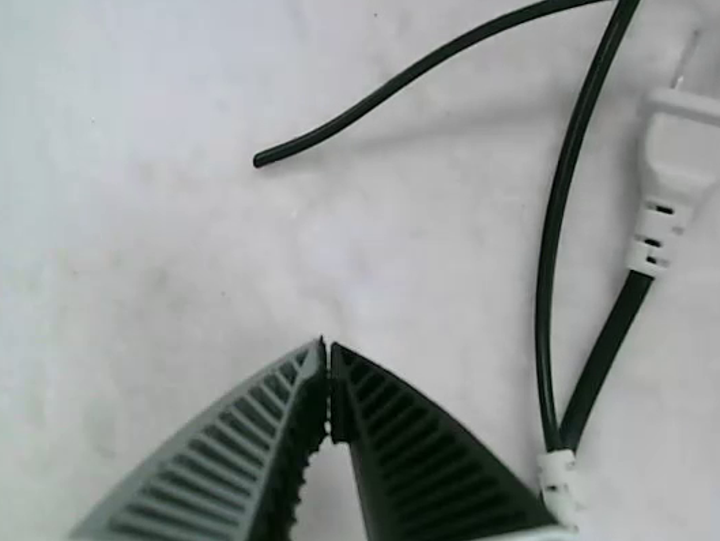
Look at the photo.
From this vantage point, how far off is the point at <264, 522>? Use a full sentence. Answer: Looking through the camera, the point at <264, 522> is about 8.5 centimeters away.
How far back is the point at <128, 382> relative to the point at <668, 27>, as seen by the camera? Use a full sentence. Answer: The depth offset of the point at <128, 382> relative to the point at <668, 27> is 5.9 centimeters.
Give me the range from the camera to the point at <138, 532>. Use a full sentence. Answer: The range from the camera to the point at <138, 532> is 8.1 centimeters.
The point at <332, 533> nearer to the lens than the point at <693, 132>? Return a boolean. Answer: False
